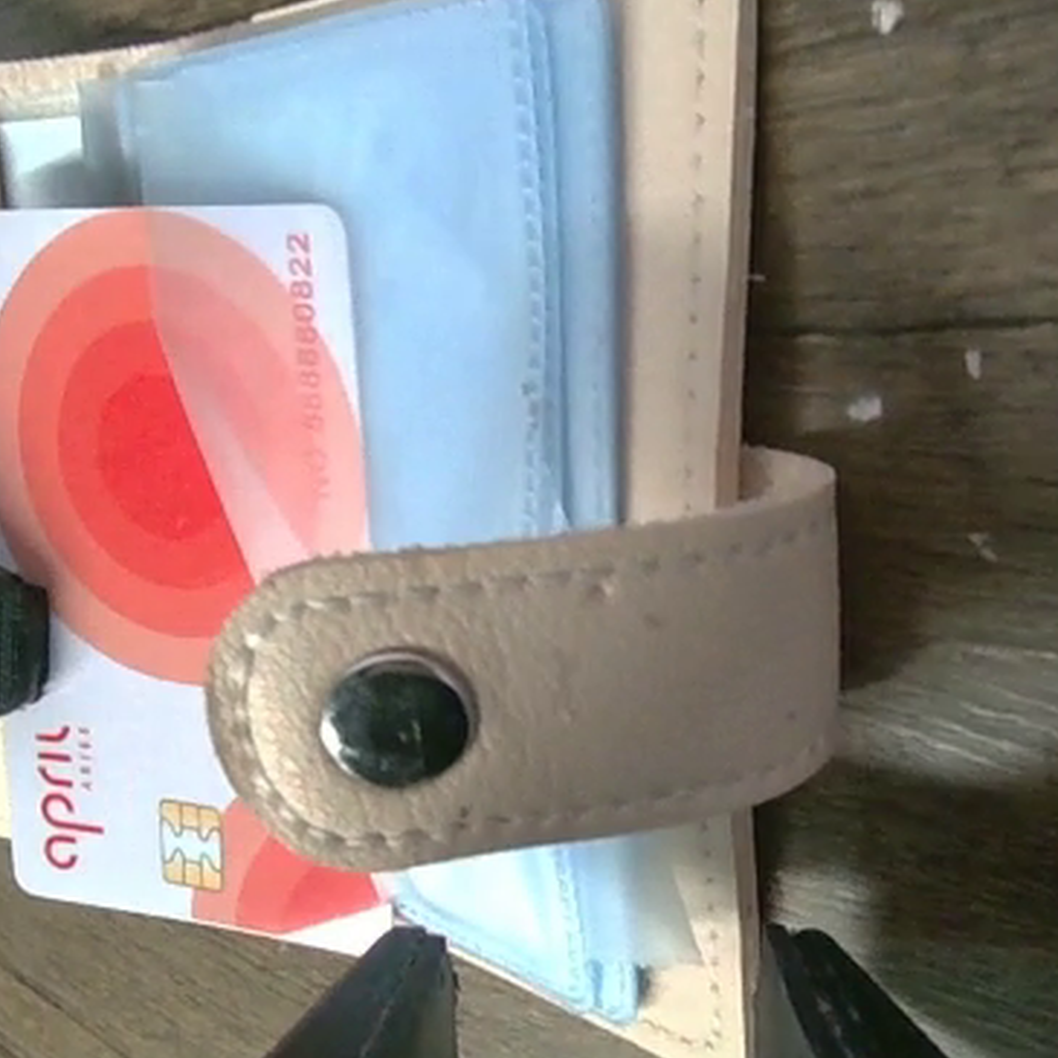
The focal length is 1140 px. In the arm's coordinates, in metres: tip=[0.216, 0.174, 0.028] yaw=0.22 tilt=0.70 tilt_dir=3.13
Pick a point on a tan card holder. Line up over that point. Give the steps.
Tan card holder: pixel (644, 662)
Spot straight below the gripper: (681, 937)
Error right in the picture ≈ 0.010 m (as if seen from straight overhead; perspective puts the point's pixel left of the landing spot)
Error up in the picture ≈ 0.034 m
Picture right, in the arm's axes = (cos(yaw), sin(yaw)) = (cos(0.22), sin(0.22)) = (0.976, 0.218)
Picture up, in the arm's axes = (-sin(yaw), cos(yaw)) = (-0.218, 0.976)
Move = error right * picture right + error up * picture up = 0.010 * (0.976, 0.218) + 0.034 * (-0.218, 0.976) = (0.002, 0.035) m
New position = tip + move = (0.216, 0.174) + (0.002, 0.035) = (0.218, 0.209) m
Length of the move = sqrt(0.002^2 + 0.035^2) = 0.035 m
Lined up before moving (within 0.02 m)? 0.035 >= 0.02, so no
